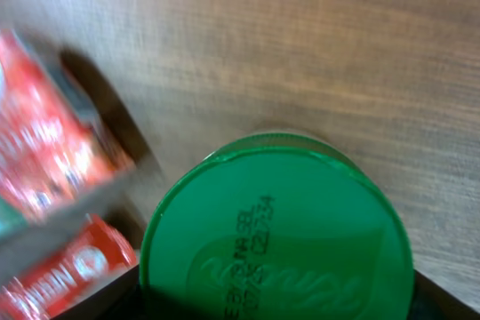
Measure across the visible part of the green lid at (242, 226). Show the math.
Real size ≈ 5.8 cm
Endpoints: (148, 226), (403, 226)
Size in pixels = 403 − 148 = 255 px
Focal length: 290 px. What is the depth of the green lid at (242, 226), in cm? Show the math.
Distance from the camera = focal length × real size / size in pixels = 290 × 5.8 / 255 = 6.6 cm
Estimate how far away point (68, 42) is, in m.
0.142
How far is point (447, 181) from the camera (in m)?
0.148
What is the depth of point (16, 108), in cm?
11.9
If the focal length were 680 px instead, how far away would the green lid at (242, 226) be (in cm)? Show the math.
Distance from the camera = focal length × real size / size in pixels = 680 × 5.8 / 255 = 15.5 cm
